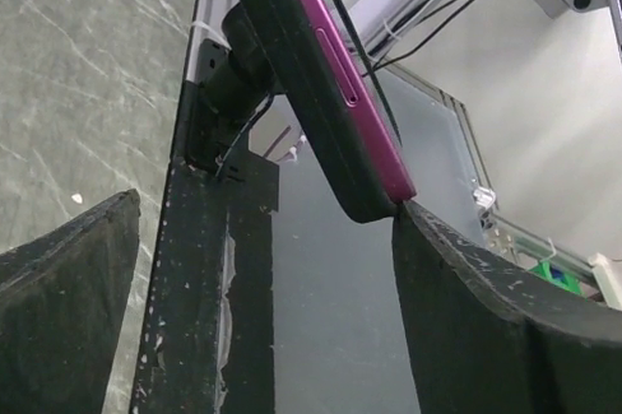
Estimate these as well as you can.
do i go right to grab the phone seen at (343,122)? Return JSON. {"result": true}
